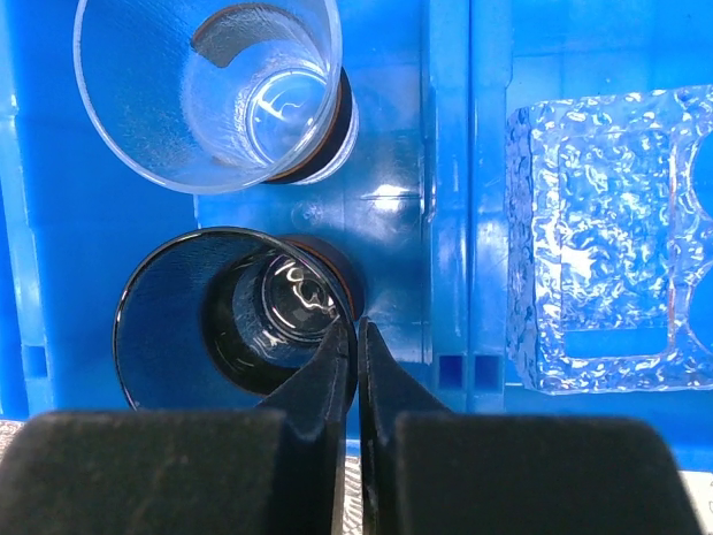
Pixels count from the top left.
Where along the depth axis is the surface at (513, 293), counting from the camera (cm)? 16.2
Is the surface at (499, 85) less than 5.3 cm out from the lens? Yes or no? no
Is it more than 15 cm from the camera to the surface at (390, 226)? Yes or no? yes
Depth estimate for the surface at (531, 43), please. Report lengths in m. 0.220
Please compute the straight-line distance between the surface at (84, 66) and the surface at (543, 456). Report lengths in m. 0.160
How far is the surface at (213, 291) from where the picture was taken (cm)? 18.2
